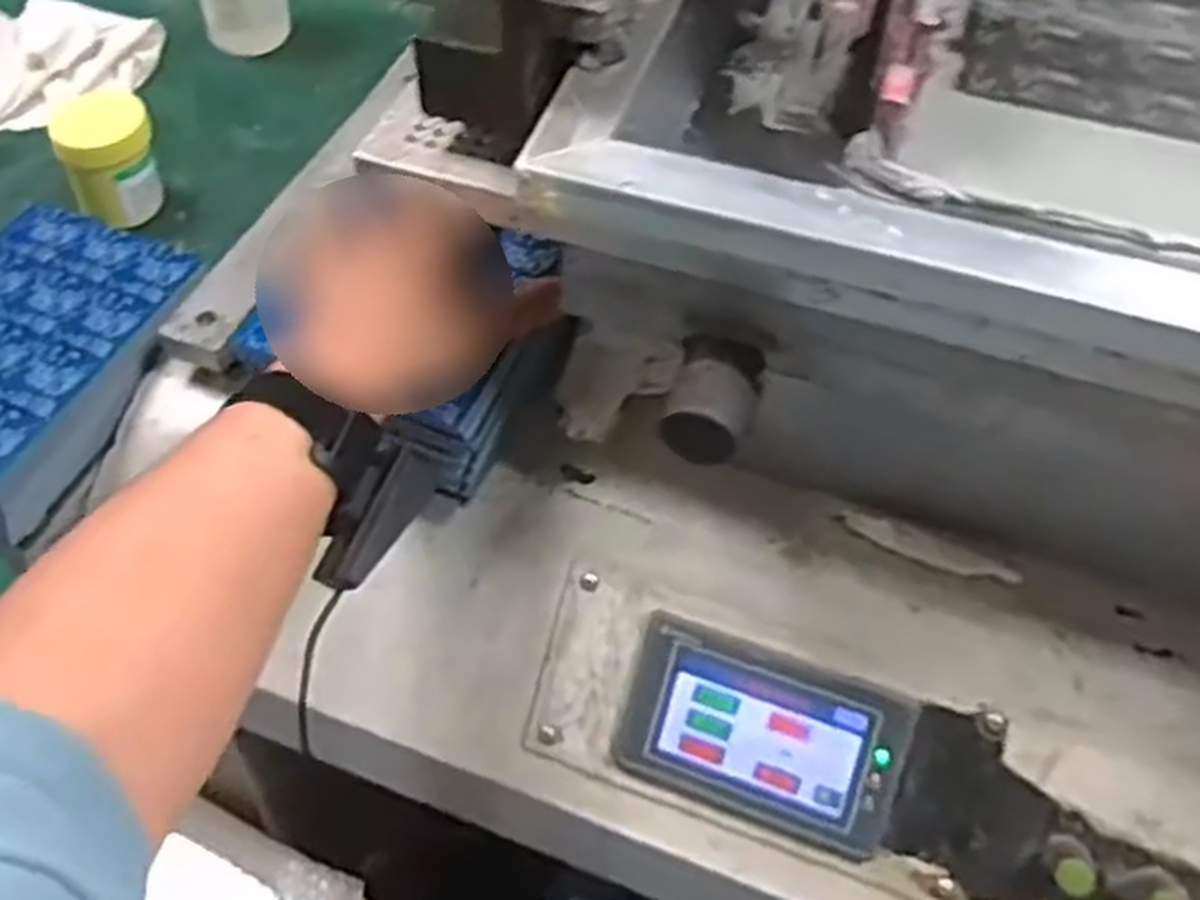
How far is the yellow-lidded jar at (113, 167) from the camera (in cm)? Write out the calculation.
Edge pixels: (87, 92), (136, 228)
Physical size ~ 10.4 cm
Size in pixels = sqrt((136 - 87)**2 + (228 - 92)**2) = 145 px
Focal length ~ 1060 px
Distance = focal length * physical size / size in pixels = 1060 * 10.4 / 145 = 76.0 cm
